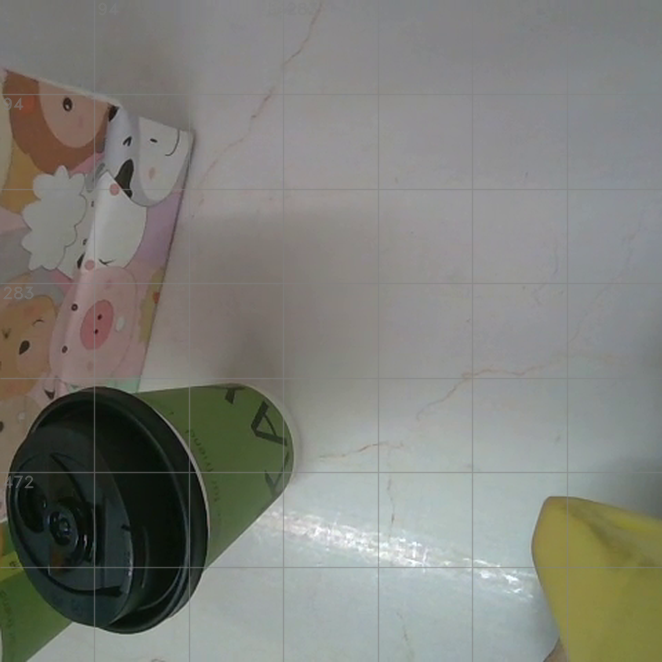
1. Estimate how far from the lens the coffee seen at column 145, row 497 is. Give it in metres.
0.172m.
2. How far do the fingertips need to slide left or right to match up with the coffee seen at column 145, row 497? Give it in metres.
Left: 0.038m.
